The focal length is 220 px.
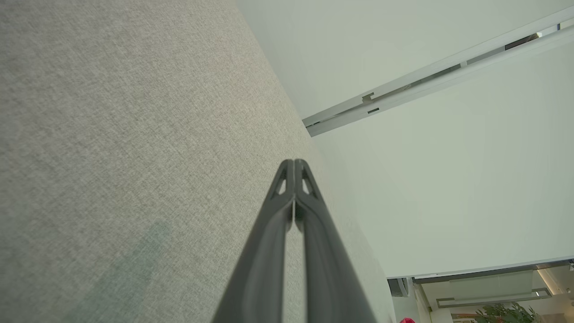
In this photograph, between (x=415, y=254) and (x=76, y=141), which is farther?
(x=415, y=254)

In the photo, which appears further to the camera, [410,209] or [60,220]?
[410,209]

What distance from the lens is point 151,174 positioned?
0.145 m

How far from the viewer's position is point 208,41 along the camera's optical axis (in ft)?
0.785

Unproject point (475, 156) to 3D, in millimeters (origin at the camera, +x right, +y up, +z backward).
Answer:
(612, -2, -695)

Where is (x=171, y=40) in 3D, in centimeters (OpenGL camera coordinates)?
(-10.4, 10.4, -19.4)

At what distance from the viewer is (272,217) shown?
6.8cm

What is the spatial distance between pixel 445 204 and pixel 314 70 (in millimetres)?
708

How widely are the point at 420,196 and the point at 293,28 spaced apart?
0.739 meters

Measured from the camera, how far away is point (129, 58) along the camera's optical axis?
0.508 ft

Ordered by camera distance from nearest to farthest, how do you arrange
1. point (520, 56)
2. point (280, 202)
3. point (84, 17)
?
point (280, 202)
point (84, 17)
point (520, 56)

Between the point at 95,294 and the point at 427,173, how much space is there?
0.887 meters

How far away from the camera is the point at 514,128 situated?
2.041ft

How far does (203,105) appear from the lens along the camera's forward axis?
0.661 feet

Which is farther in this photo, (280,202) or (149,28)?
(149,28)

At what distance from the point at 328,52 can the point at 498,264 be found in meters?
1.184

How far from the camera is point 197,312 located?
14.5 centimetres

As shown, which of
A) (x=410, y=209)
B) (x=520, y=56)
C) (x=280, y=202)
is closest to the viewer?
(x=280, y=202)

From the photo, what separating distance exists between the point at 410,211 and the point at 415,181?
0.536ft

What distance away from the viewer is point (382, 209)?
90.4cm

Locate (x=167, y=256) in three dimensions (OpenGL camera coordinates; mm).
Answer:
(-78, -65, -140)

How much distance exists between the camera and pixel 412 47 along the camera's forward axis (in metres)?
0.560

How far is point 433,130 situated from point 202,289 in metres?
0.755
